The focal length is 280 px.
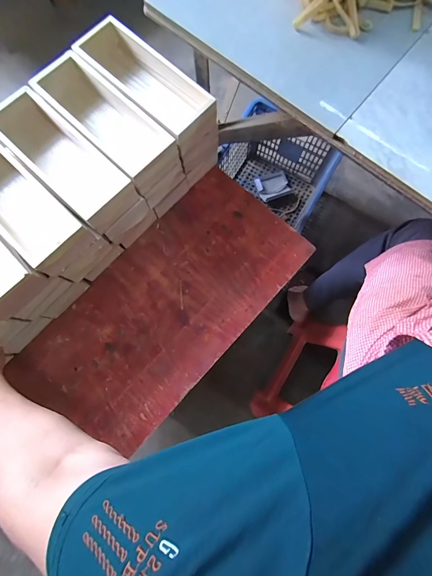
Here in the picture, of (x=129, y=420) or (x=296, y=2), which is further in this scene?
(x=129, y=420)

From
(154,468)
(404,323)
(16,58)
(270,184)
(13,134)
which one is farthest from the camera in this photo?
(16,58)

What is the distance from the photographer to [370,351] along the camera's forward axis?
0.41 meters

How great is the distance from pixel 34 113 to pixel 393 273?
73.6cm

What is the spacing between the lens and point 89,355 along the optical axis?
59.6cm

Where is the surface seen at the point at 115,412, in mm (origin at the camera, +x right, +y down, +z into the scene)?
(-207, 254, 573)

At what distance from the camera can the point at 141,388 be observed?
585 mm

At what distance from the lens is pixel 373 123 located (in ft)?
1.40

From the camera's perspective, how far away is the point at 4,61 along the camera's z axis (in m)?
1.29

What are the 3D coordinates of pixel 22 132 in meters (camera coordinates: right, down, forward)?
(-0.366, -0.293, 0.528)

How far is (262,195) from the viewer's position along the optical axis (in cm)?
113.5

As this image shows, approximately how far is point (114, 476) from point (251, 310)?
0.45 m

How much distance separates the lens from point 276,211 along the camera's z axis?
44.40 inches

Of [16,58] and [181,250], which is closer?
[181,250]

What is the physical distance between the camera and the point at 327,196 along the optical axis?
1129 millimetres

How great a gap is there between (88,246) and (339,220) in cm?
94.6

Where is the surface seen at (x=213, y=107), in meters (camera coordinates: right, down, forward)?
(-0.004, -0.331, 0.513)

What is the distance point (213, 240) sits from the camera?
646 millimetres

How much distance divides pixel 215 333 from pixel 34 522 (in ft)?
1.41

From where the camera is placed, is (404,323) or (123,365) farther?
(123,365)

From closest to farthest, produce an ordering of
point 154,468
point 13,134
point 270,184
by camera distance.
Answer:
point 154,468, point 13,134, point 270,184

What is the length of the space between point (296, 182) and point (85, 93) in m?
0.84

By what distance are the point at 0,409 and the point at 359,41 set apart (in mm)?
718
